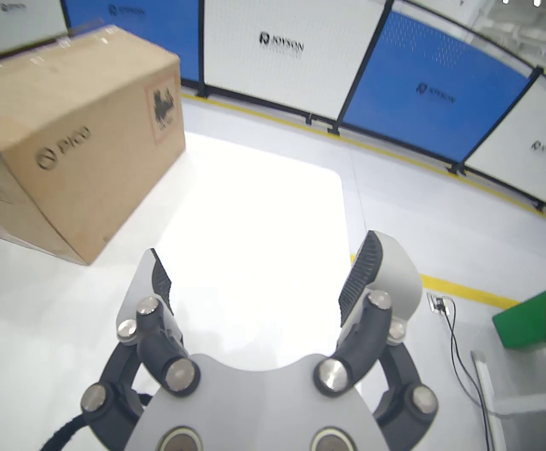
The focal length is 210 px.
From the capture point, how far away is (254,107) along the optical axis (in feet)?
7.363

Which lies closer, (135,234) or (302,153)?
(135,234)

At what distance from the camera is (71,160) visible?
19.6 cm

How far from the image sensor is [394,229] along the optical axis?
4.703 feet

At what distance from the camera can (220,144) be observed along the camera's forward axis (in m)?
0.480

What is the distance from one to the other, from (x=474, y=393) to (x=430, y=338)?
27.6 cm

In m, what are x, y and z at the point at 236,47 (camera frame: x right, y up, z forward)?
(-0.291, 1.765, 1.860)

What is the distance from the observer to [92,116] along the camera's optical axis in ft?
0.657

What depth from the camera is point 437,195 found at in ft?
6.092

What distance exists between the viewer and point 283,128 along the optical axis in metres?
2.056

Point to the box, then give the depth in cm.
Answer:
[82,136], 19.7 cm

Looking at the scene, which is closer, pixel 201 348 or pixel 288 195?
pixel 201 348

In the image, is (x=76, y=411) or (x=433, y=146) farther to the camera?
(x=433, y=146)

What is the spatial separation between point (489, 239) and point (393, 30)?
6.283 feet

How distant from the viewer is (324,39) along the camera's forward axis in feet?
5.486

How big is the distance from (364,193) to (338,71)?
4.016 ft

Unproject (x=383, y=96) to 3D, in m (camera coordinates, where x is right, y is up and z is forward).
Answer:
(1.129, 1.293, 1.878)

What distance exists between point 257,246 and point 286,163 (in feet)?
0.803
